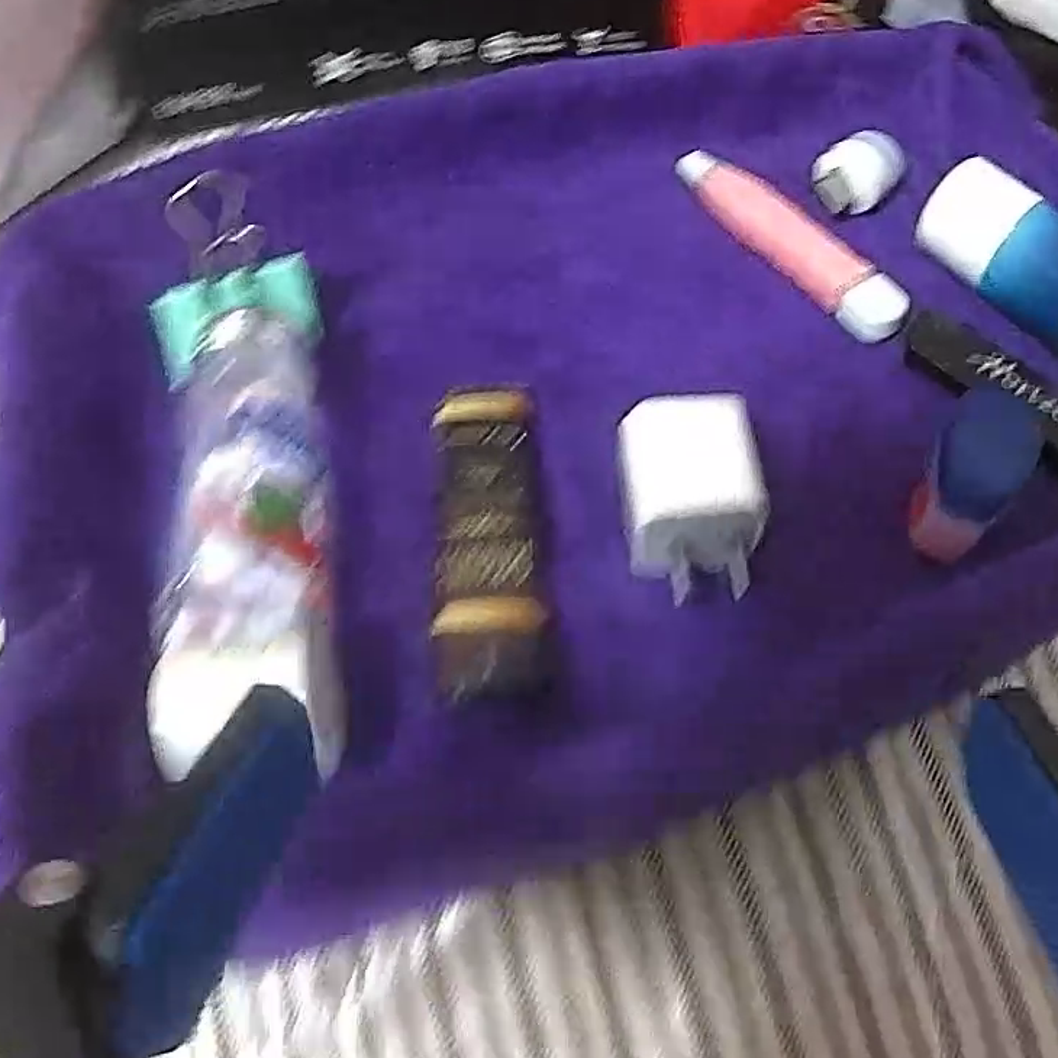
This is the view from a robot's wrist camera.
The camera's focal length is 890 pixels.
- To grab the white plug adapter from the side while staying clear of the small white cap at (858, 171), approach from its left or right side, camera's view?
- left
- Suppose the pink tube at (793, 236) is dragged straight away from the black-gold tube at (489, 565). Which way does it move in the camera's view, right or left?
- right
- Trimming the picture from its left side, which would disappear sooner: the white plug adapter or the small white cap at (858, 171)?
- the white plug adapter
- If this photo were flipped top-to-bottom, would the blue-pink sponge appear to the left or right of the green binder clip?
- right
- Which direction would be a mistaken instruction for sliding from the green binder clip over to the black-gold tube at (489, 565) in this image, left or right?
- left
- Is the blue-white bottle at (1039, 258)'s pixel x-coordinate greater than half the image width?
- yes
